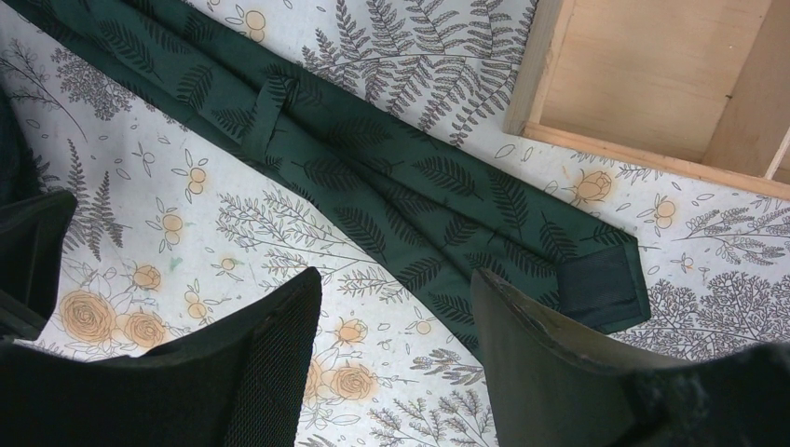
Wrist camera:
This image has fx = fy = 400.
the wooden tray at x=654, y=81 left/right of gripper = right
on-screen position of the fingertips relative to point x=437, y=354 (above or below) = above
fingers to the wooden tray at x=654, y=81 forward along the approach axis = 11.4 cm
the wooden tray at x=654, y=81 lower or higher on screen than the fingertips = higher
